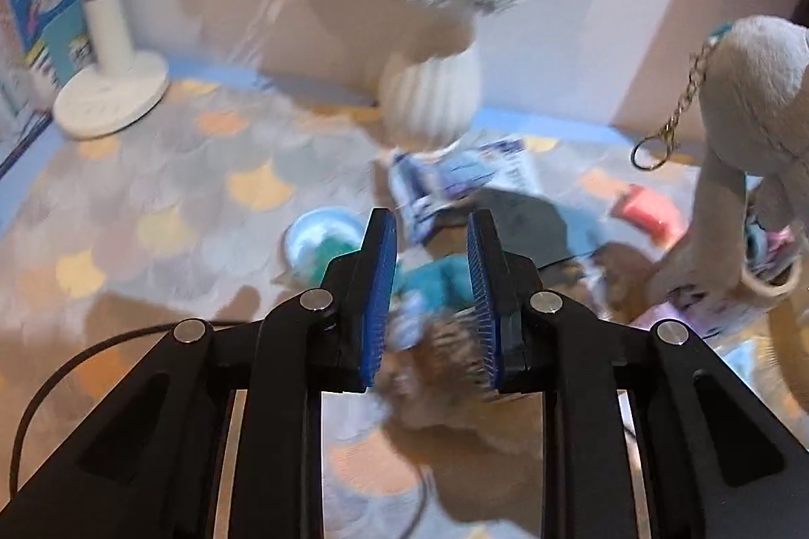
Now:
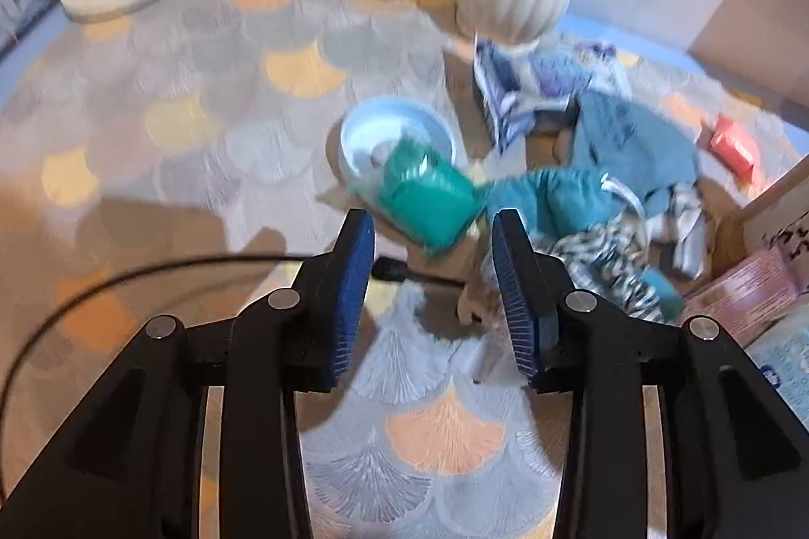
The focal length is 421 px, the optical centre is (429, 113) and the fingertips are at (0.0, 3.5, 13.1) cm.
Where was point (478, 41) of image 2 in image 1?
[396, 154]
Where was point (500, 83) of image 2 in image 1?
[413, 189]
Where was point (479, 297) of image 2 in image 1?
[392, 358]
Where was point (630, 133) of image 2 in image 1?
[522, 221]
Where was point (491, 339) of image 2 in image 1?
[404, 390]
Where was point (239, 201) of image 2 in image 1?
[215, 292]
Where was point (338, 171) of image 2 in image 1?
[287, 266]
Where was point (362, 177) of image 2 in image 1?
[304, 272]
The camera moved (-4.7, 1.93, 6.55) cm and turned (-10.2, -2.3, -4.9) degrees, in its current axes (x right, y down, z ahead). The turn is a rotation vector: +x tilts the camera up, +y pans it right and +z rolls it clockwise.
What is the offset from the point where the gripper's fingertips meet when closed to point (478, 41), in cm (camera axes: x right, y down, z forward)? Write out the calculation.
Match in image 1: (396, 154)
Lens distortion: small
Without the rotation = (396, 154) rotated by (10.2, 2.3, 4.9) degrees = (413, 77)
Shift in x = 413 - 478 = -65 px
Pixels from centre = 413 - 429 = -16 px
Depth = (focal length * move right - pixels from centre * move ahead) / shift = (421 * (-4.7) - (-16) * 6.55) / (-65) = (-1978.7 - (-104.8)) / (-65) = -1873.9 / (-65) = 28.8 cm
Right of the camera = (x - centre x) * depth / focal length = (478 - 429) * 28.8 / 421 = 3.4 cm
Down from the camera = (y - centre y) * depth / focal length = (41 - 113) * 28.8 / 421 = -4.9 cm
From the fingertips = (right, down, depth) - fingertips = (3.4, -4.9, 28.8) - (0.0, 3.5, 13.1) = (3.4, -8.4, 15.7) cm
Between the fingers? no
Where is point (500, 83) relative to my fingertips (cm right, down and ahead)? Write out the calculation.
Match in image 1: (413, 189)
Lens distortion: small
Without the rotation = (413, 189) rotated by (10.2, 2.3, 4.9) degrees = (427, 112)
Shift in x = 427 - 500 = -73 px
Pixels from centre = 427 - 429 = -2 px
Depth = (focal length * move right - pixels from centre * move ahead) / shift = (421 * (-4.7) - (-2) * 6.55) / (-73) = (-1978.7 - (-13.1)) / (-73) = -1965.6 / (-73) = 26.9 cm
Right of the camera = (x - centre x) * depth / focal length = (500 - 429) * 26.9 / 421 = 4.5 cm
Down from the camera = (y - centre y) * depth / focal length = (83 - 113) * 26.9 / 421 = -1.9 cm
From the fingertips = (right, down, depth) - fingertips = (4.5, -1.9, 26.9) - (0.0, 3.5, 13.1) = (4.5, -5.4, 13.8) cm
Between the fingers? no
